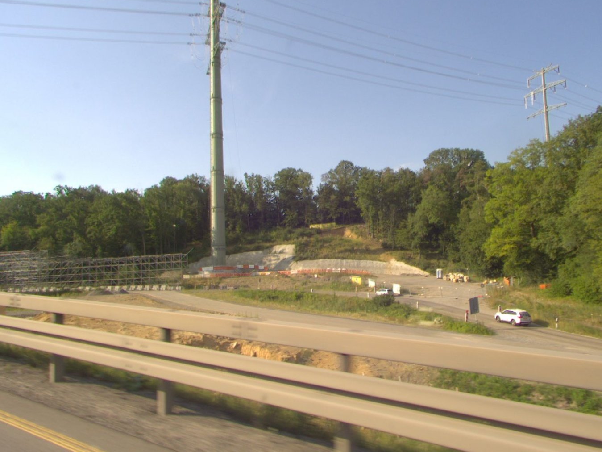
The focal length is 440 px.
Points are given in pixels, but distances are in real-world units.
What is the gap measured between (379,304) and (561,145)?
34.6m

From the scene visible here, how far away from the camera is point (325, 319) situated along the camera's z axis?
54.2 metres

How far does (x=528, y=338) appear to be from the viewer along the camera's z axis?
40.0m

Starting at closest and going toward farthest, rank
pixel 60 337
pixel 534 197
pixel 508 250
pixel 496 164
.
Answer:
pixel 60 337 < pixel 534 197 < pixel 508 250 < pixel 496 164

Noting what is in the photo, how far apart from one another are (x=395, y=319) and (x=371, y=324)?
411 inches

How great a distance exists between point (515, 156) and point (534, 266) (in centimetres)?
1885

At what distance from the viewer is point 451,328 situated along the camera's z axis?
47.5m

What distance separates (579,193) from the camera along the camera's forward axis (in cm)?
5221

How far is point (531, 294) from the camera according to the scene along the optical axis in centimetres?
6549

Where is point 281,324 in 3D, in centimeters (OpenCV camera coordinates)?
(-223, 1119, 5179)

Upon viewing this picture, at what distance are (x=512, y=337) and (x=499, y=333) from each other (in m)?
2.21

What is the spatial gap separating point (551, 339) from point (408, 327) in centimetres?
1403

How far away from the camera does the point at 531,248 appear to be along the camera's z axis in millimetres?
74413

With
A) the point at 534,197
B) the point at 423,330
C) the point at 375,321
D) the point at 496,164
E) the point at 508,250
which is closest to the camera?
the point at 423,330

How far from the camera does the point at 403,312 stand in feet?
195

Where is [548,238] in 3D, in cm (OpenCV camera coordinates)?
(3895, 193, 6667)

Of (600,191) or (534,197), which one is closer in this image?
(600,191)

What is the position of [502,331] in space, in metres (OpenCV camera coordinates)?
(21.05, 10.54, 44.12)

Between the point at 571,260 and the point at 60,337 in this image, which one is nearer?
the point at 60,337

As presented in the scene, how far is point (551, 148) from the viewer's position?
212ft

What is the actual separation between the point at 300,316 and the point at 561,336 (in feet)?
98.5

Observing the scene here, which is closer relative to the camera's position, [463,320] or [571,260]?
[463,320]

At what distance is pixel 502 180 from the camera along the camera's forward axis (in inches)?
2859
